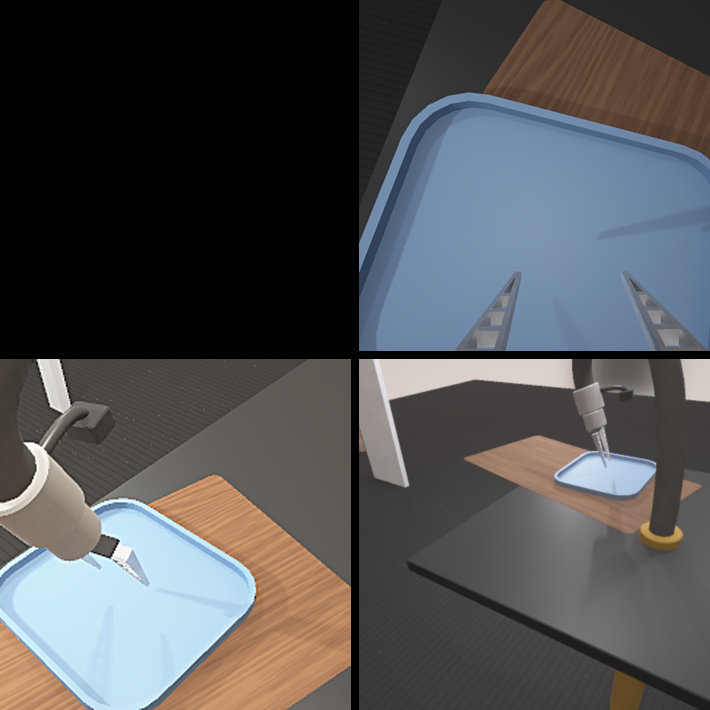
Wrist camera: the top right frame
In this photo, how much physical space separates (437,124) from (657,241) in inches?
8.62

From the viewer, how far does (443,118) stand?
0.760 feet

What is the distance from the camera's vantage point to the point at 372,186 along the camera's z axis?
222 millimetres

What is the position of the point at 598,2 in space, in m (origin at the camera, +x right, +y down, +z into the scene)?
(0.070, -0.186, 0.264)

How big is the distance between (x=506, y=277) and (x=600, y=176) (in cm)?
11.7

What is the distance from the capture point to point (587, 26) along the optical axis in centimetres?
25.7

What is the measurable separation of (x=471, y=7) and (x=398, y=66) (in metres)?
0.909

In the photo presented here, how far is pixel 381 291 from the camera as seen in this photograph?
0.202 meters

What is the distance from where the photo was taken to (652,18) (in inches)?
10.25

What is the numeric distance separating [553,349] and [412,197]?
6.50 inches

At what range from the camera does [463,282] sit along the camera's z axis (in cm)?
20.3

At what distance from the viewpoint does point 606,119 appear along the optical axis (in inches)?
9.27

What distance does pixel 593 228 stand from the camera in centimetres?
21.1

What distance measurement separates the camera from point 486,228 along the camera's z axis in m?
0.212

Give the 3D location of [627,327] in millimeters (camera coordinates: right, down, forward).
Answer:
(76, 122, 195)

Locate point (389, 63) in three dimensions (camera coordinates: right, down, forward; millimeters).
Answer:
(-550, -429, 1011)
